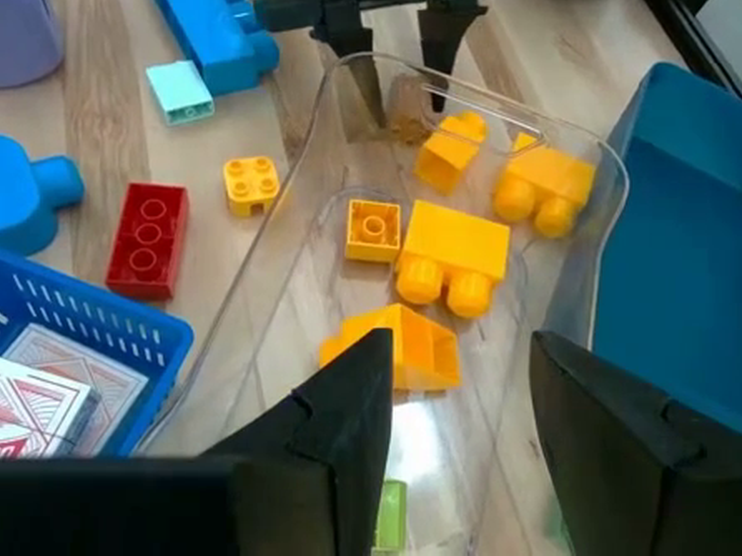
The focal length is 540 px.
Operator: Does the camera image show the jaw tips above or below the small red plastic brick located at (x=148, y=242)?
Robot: below
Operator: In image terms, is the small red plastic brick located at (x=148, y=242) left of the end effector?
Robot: yes
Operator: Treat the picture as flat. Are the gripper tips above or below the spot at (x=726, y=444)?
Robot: above
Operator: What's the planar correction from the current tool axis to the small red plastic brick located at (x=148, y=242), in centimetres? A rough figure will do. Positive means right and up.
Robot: (-16, -4)
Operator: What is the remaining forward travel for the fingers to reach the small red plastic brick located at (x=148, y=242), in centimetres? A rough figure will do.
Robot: 19
